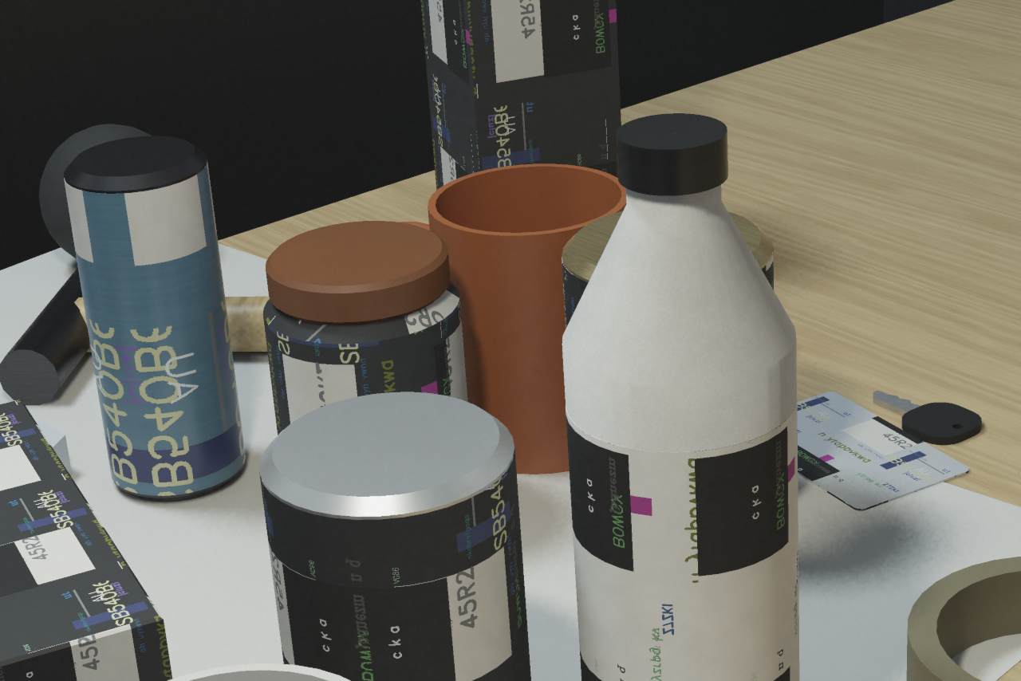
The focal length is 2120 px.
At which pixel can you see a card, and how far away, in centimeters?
(864, 454), 82.0 centimeters

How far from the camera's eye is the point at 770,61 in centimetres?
129.2

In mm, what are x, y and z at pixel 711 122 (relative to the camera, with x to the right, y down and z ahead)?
(55, -59, 577)

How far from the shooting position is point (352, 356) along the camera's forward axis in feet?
2.434

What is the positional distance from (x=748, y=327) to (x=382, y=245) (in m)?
0.227

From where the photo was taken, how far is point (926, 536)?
0.762 meters

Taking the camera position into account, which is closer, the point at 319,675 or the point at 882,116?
the point at 319,675

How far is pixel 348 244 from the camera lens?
772 millimetres

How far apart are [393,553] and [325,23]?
87.7cm

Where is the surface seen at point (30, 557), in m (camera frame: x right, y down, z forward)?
(-0.133, 0.060, 0.586)

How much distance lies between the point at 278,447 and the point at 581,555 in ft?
0.305

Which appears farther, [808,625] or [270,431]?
[270,431]

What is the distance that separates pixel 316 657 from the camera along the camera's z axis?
0.610m

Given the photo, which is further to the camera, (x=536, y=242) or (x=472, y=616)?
(x=536, y=242)

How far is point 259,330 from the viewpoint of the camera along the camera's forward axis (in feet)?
3.048

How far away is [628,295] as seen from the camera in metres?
0.573

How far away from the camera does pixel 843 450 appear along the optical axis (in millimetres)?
823

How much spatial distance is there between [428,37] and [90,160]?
24.3 cm

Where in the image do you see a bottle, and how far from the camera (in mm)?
(682, 431), 573 mm
